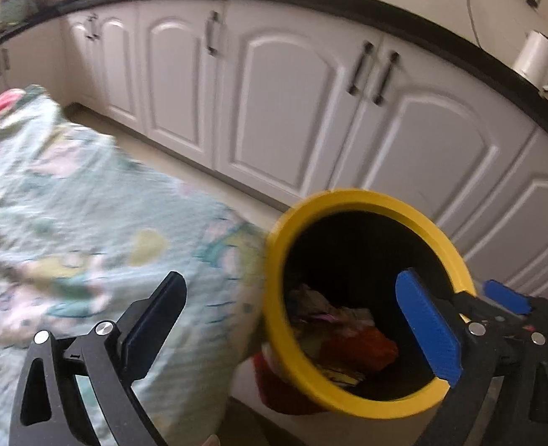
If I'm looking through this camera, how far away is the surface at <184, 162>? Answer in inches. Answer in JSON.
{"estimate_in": 39.7}
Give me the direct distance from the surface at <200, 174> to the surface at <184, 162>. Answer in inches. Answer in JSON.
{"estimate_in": 4.2}
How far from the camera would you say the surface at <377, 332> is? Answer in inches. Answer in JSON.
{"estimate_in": 13.5}
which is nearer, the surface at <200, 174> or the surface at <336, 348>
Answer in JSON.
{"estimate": "surface at <336, 348>"}
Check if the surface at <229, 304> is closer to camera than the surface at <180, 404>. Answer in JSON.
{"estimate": false}
